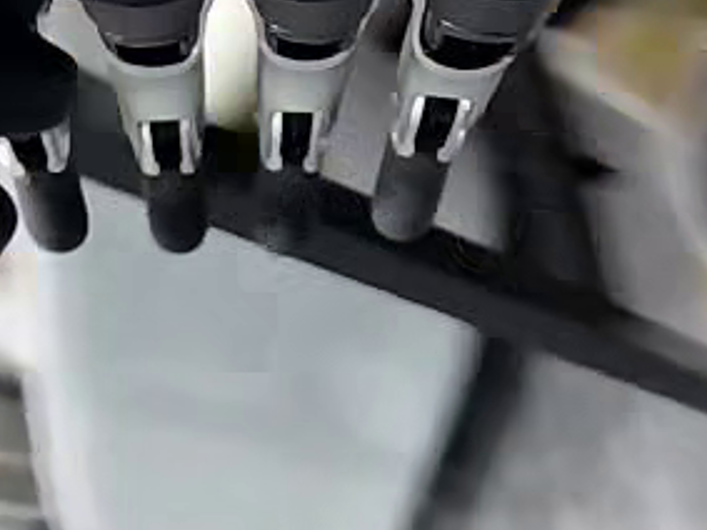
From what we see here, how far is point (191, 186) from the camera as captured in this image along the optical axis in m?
0.18

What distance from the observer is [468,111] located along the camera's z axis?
16.0cm

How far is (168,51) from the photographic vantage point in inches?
5.76

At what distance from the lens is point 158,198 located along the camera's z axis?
0.18 m

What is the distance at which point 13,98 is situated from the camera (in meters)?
0.07

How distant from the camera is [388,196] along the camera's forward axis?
0.18 meters

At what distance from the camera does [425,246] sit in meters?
0.32

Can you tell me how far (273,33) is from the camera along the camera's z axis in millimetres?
157

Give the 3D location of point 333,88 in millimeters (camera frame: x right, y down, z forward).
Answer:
(-5, -37, 175)

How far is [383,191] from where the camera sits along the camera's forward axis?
7.24 inches
